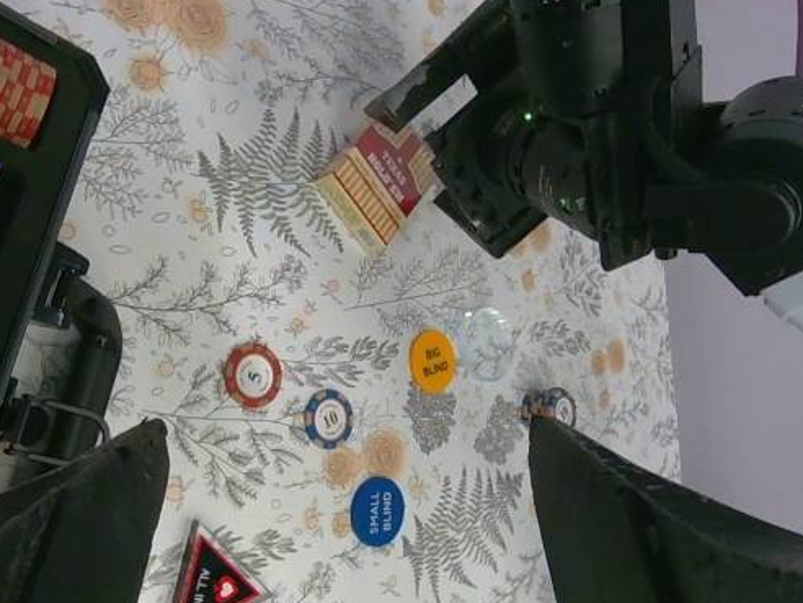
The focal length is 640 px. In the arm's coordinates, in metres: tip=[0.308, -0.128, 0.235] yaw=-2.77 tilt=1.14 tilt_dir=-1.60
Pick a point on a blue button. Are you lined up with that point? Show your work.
Blue button: at (379, 504)
Where the gripper would land if lowered straight down: (63, 433)
Gap right in the picture ≈ 0.215 m
Gap up in the picture ≈ -0.051 m
Picture right, in the arm's axes = (cos(yaw), sin(yaw)) = (cos(-2.77), sin(-2.77)) = (-0.932, -0.363)
Picture up, in the arm's axes = (-sin(yaw), cos(yaw)) = (0.363, -0.932)
Move = gap right × picture right + gap up × picture up = 0.215 × (-0.932, -0.363) + (-0.051) × (0.363, -0.932) = (-0.219, -0.031) m
Target = tip + move = (0.308, -0.128) + (-0.219, -0.031) = (0.089, -0.159) m
Length of the move = √((-0.219)² + (-0.031)²) = 0.221 m
Lined up (within 0.02 m)? 0.221 ≥ 0.02, so no
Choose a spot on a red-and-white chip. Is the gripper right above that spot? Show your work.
Red-and-white chip: at (252, 371)
Where the gripper would land if lowered straight down: (63, 433)
Gap right in the picture ≈ 0.108 m
Gap up in the picture ≈ 0.037 m
Picture right, in the arm's axes = (cos(yaw), sin(yaw)) = (cos(-2.77), sin(-2.77)) = (-0.932, -0.363)
Picture up, in the arm's axes = (-sin(yaw), cos(yaw)) = (0.363, -0.932)
Move = gap right × picture right + gap up × picture up = 0.108 × (-0.932, -0.363) + 0.037 × (0.363, -0.932) = (-0.087, -0.074) m
Target = tip + move = (0.308, -0.128) + (-0.087, -0.074) = (0.221, -0.202) m
Length of the move = √((-0.087)² + (-0.074)²) = 0.114 m
Lined up (within 0.02 m)? 0.114 ≥ 0.02, so no
